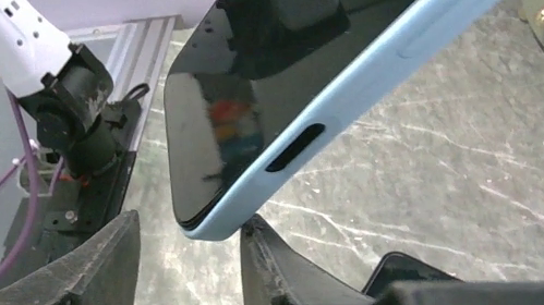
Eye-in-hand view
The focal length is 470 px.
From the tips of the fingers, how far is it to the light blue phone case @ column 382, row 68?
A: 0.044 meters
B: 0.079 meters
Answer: B
